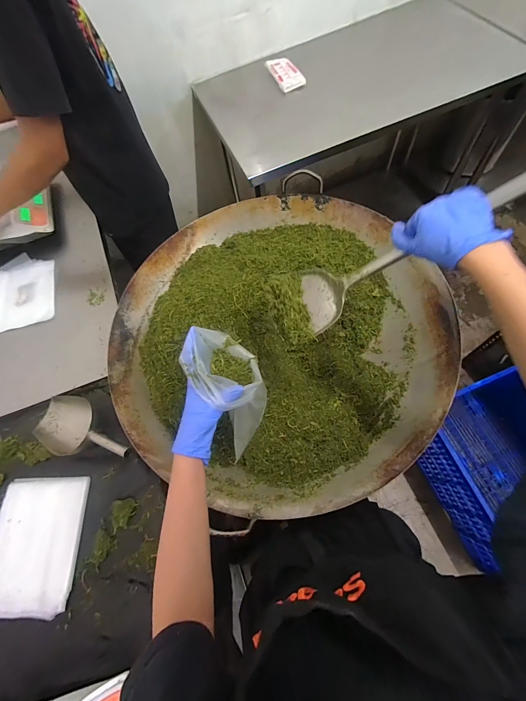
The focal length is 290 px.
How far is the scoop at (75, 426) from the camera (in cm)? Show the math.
Edges: (41, 445), (128, 447)
Physical size ~ 19.6 cm
Size in pixels = sqrt((128 - 41)**2 + (447 - 445)**2) = 87 px
Distance = focal length * physical size / size in pixels = 290 * 19.6 / 87 = 65.3 cm
